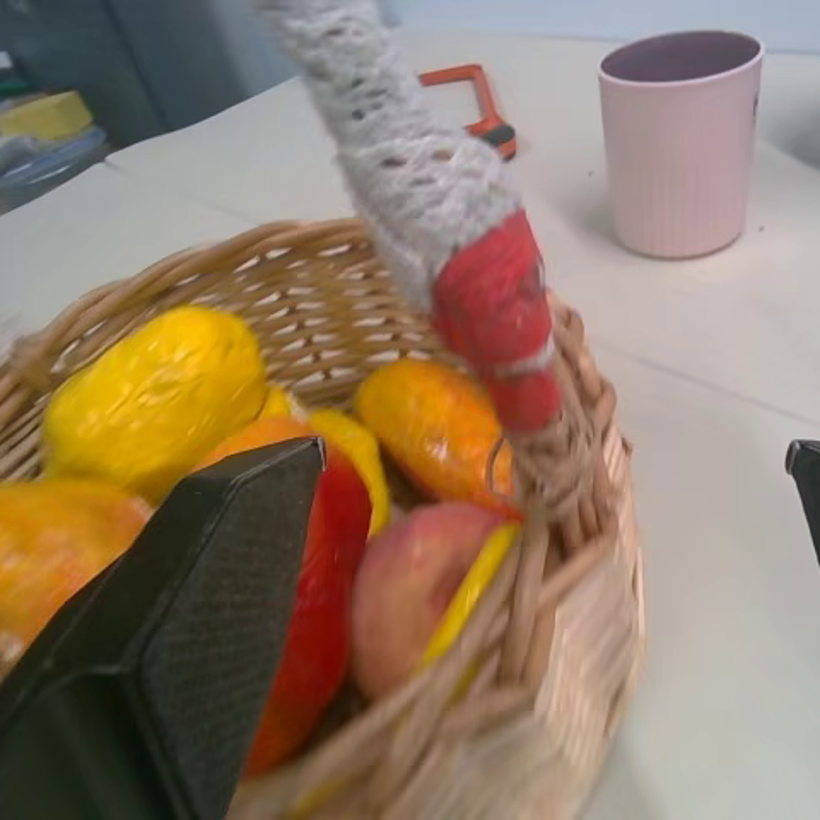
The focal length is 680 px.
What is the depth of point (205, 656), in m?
0.064
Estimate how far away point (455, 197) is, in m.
0.082
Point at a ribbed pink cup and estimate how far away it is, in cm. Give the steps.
Pixel: (680, 140)
Edges: (605, 145), (752, 145)
Size in pixels = 752 - 605 = 147 px
True size ≈ 7.1 cm
Distance = focal length · true size / size in pixels = 680 · 7.1 / 147 = 32.8 cm
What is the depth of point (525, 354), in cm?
9.1
